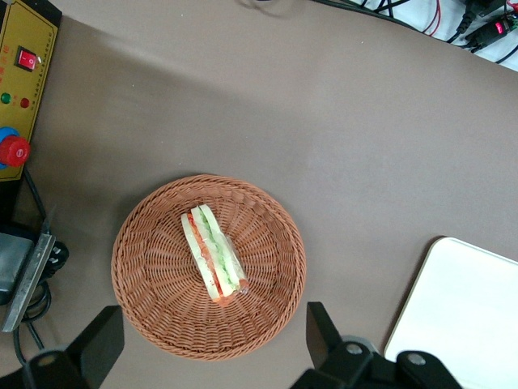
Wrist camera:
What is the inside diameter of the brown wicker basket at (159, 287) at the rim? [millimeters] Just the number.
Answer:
275
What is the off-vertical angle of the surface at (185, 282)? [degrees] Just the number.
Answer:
85
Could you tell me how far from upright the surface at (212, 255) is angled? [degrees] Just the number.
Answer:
44
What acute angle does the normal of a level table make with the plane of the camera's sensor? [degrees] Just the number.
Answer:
83
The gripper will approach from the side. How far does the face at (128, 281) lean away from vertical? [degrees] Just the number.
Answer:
30
